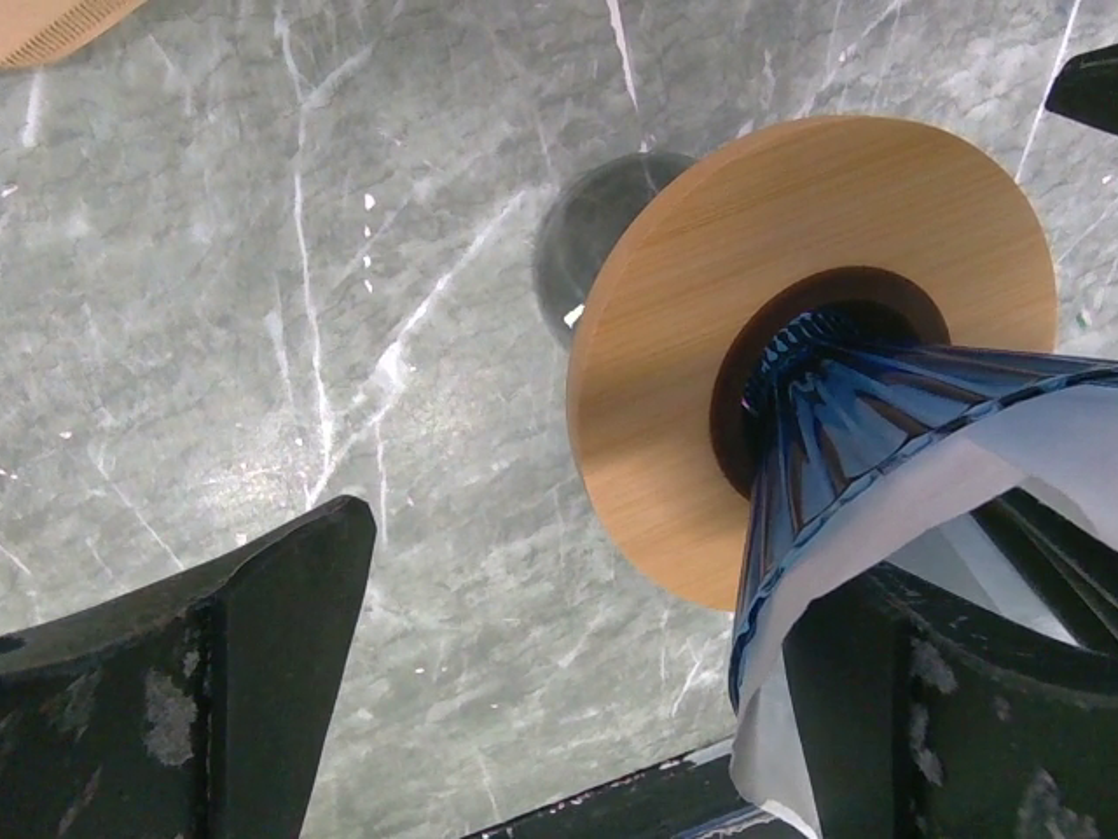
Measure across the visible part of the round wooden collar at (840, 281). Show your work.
Physical span ≈ 11.1 cm
Edges: (587, 488), (991, 159)
Span in the image = √((991 − 587)² + (488 − 159)²) = 521 px
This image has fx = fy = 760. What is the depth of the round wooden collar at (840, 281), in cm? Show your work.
Distance = focal length × physical span ÷ span in the image = 760 × 11.1 ÷ 521 = 16.2 cm
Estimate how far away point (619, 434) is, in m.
0.162
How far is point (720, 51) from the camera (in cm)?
27.3
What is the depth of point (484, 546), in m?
0.331
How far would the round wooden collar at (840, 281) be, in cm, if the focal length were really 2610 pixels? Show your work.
Distance = focal length × physical span ÷ span in the image = 2610 × 11.1 ÷ 521 = 55.6 cm
